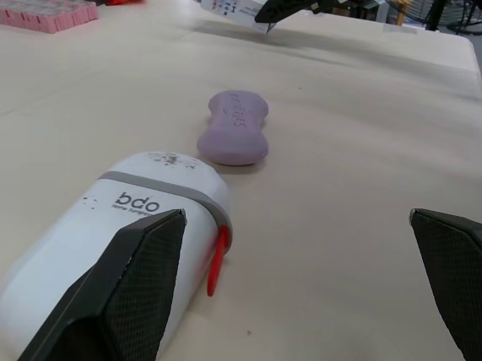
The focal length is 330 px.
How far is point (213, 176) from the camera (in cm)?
16.3
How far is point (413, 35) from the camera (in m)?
0.548
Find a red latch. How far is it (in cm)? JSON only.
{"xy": [217, 262], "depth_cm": 14.7}
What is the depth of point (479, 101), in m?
0.341
